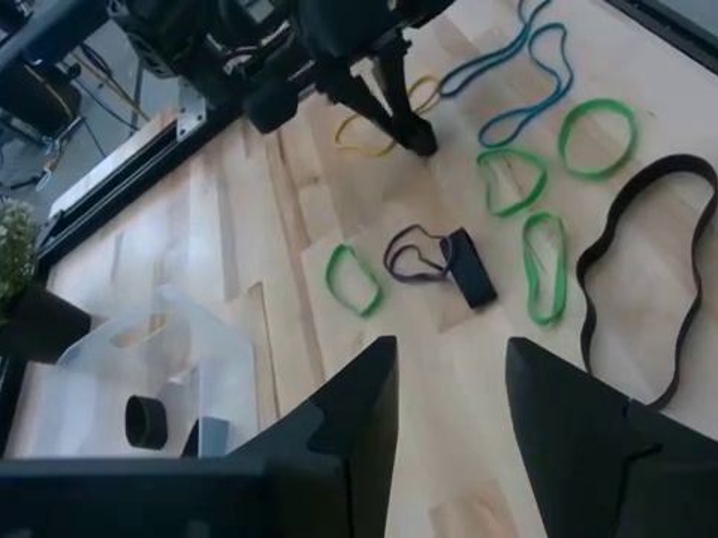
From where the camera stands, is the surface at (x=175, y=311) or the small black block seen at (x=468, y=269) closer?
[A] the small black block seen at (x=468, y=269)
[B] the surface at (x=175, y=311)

A

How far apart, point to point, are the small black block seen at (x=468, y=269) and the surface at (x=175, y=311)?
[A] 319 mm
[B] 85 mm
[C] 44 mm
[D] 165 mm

A

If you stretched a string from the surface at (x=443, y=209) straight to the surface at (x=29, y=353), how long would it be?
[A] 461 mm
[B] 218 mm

A

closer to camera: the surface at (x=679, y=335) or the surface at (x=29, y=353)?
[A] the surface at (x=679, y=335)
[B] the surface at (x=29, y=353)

A

